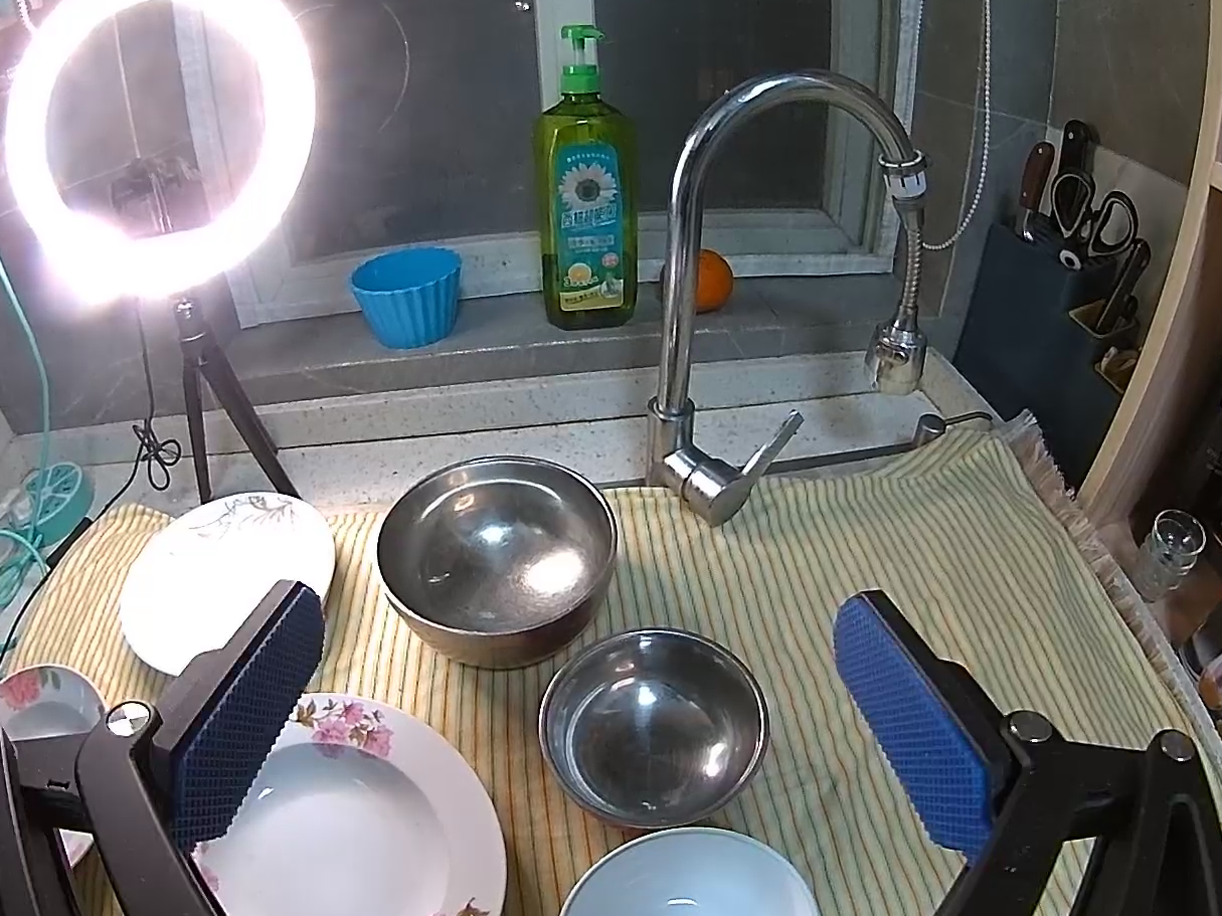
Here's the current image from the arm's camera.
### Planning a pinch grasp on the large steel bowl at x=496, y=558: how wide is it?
That'd be about 13.8 cm.

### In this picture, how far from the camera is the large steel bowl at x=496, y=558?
Around 38.7 cm.

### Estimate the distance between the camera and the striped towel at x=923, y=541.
Looks like 40.7 cm.

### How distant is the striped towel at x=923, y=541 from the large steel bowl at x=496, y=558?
Roughly 31.1 cm.

